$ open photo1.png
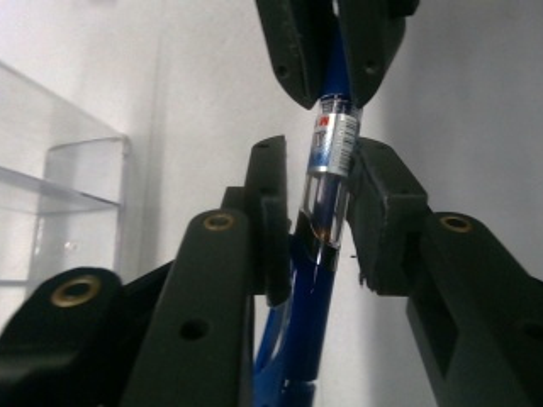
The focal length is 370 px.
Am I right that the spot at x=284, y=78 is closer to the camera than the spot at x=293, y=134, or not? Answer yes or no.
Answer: yes
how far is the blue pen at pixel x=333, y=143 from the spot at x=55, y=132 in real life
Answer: approx. 21.0 cm
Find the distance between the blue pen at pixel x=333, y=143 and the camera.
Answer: approx. 8.6 cm
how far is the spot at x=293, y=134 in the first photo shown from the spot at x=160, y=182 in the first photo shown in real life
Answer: approx. 7.5 cm
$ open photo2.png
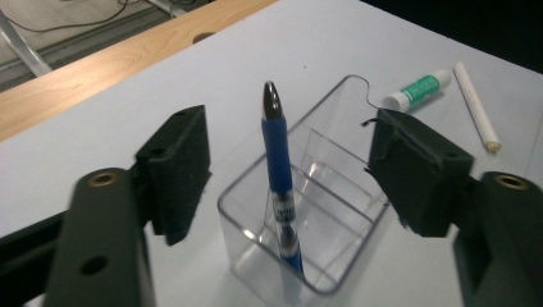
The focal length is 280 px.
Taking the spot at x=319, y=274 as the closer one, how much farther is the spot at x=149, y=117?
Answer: approx. 7.9 cm
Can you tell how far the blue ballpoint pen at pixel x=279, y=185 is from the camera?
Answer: approx. 13.8 cm
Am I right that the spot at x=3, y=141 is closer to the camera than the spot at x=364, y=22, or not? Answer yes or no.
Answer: yes
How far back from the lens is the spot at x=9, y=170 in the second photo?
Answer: approx. 23.5 cm
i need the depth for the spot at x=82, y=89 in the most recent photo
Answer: approx. 32.3 cm
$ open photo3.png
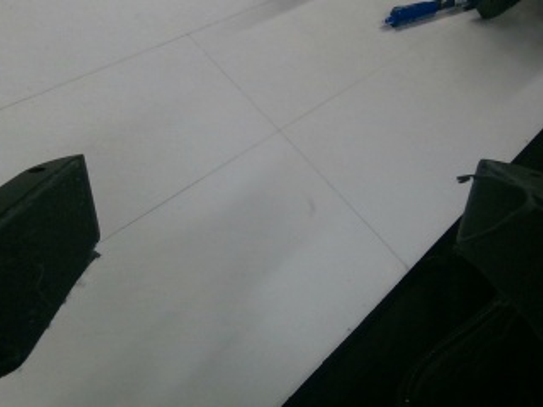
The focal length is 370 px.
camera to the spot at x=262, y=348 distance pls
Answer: approx. 16.5 cm
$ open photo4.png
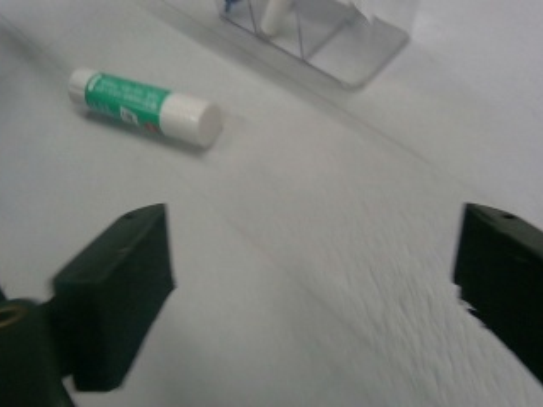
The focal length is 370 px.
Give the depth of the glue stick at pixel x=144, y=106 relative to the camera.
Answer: approx. 20.9 cm
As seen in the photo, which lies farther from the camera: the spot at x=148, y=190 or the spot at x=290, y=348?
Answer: the spot at x=148, y=190
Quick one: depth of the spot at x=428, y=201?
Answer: approx. 18.3 cm
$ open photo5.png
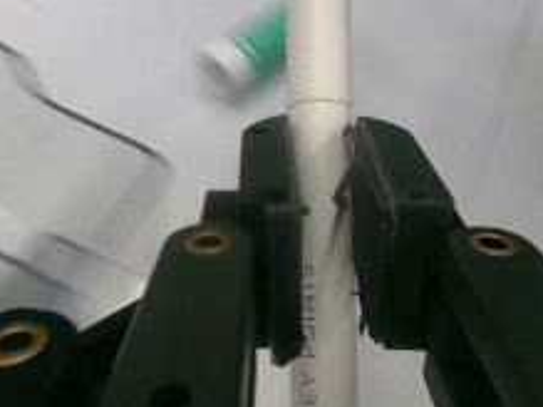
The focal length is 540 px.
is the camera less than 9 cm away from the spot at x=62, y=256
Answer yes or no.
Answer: no
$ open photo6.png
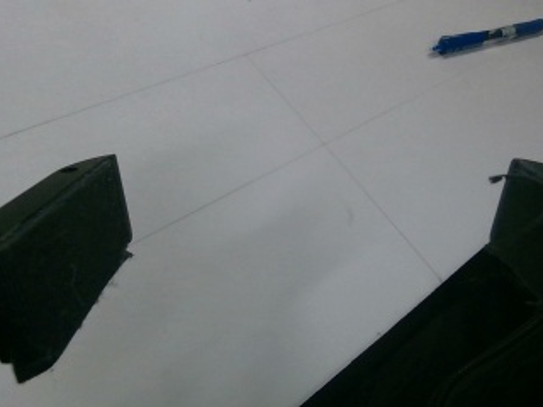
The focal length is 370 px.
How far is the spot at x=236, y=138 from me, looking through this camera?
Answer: approx. 22.8 cm
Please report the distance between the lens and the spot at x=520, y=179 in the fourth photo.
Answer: approx. 18.0 cm
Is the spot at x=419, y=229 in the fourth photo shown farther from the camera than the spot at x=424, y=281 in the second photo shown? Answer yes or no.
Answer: no
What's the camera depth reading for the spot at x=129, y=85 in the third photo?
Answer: approx. 21.0 cm
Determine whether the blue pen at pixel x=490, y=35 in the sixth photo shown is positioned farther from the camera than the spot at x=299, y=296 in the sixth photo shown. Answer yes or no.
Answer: yes
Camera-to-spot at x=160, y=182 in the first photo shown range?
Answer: approx. 20.0 cm
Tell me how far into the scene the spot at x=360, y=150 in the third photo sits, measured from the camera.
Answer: approx. 23.0 cm
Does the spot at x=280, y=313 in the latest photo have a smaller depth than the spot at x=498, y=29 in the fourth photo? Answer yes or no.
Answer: yes
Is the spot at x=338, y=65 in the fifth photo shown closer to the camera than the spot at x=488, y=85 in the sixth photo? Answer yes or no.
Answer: yes
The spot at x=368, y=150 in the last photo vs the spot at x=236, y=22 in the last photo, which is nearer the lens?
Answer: the spot at x=368, y=150 in the last photo
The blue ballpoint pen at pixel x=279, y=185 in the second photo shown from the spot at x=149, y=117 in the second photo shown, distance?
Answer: approx. 20.1 cm
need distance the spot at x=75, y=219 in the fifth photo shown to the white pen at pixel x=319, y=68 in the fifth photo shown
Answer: approx. 16.3 cm
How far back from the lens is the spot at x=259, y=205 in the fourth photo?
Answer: approx. 19.6 cm
